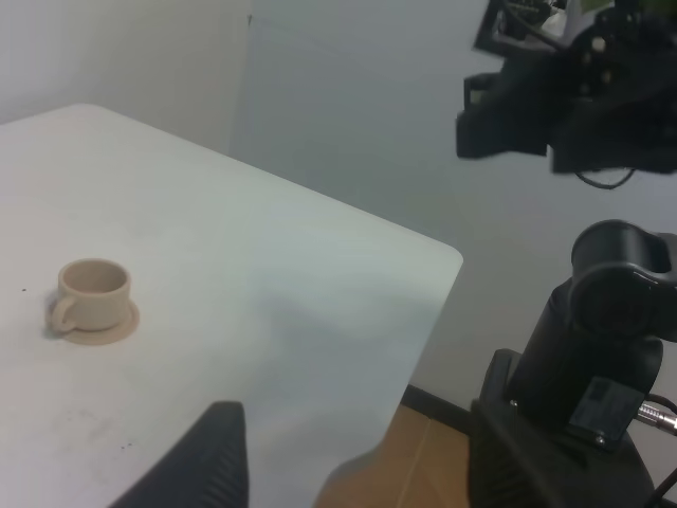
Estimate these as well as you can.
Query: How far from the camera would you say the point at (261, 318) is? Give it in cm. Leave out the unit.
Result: 56.9
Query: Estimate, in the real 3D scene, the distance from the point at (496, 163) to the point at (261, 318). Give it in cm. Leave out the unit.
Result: 69.5
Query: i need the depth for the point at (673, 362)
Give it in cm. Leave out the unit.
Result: 120.3
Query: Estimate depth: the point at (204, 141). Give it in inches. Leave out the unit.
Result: 46.2
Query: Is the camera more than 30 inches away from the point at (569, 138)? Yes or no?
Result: no
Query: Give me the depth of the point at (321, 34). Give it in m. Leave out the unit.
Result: 1.111
